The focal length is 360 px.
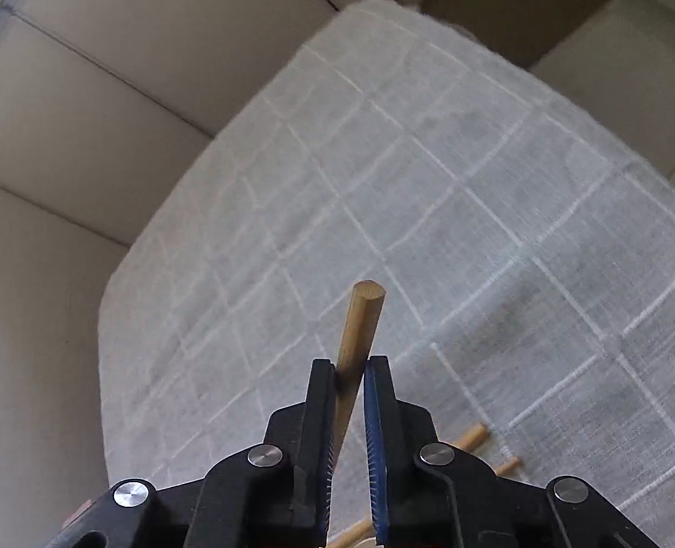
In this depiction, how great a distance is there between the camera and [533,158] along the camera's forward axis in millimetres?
206

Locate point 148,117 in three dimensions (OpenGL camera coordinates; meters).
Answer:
(-0.422, 0.337, -0.759)

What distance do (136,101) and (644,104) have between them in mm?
947

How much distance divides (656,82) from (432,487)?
65.1 cm

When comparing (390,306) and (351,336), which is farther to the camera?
(390,306)

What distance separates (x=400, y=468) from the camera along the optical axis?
0.232 feet

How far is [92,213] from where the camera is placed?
2.810 ft

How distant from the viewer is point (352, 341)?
0.355 feet

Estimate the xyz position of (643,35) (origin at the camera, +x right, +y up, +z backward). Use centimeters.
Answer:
(50.2, 37.4, -41.5)

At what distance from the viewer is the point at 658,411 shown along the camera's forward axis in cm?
12.9

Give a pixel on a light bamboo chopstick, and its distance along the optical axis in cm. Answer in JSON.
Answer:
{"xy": [361, 328], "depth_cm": 10.6}

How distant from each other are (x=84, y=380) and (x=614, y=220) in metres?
0.823

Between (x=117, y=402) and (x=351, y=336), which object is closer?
(x=351, y=336)

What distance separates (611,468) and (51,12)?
970 mm

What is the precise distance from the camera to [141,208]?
0.912 meters

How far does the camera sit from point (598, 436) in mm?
146

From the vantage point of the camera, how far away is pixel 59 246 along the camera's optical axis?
76.5cm

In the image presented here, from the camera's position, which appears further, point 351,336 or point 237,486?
point 351,336
